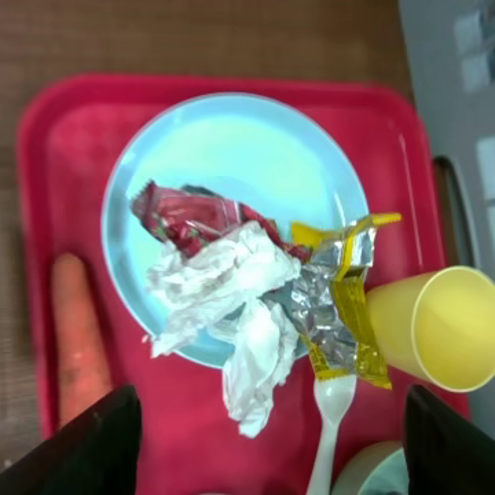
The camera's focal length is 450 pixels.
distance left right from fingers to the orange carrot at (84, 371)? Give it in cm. 11 centimetres left
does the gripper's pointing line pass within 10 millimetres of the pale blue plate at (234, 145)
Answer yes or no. no
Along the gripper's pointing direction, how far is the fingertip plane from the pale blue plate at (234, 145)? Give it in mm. 246 millimetres
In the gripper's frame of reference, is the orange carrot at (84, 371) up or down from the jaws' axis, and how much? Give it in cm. 10 centimetres down
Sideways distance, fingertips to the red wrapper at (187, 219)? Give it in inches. 2 inches left
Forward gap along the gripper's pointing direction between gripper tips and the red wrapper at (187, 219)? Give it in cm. 18 centimetres
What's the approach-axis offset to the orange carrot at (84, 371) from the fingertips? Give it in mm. 120 millimetres
